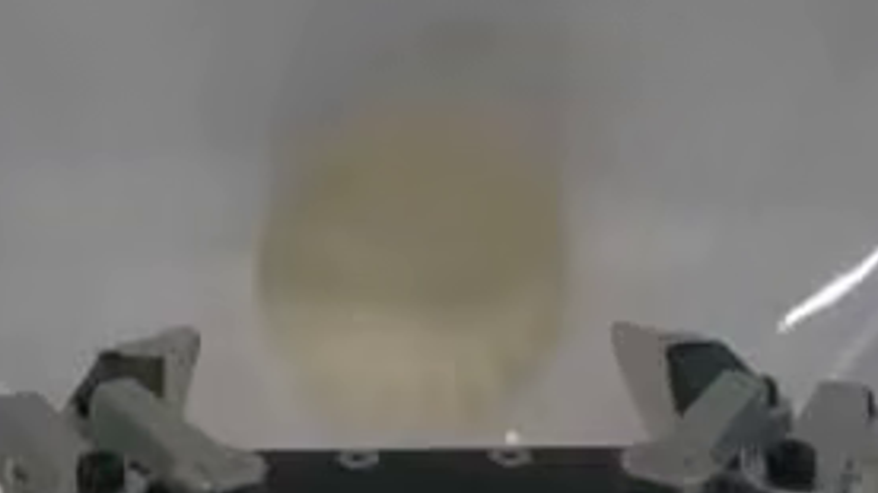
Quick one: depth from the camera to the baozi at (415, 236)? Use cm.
27.7 centimetres

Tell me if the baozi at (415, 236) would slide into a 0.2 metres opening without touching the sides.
Yes

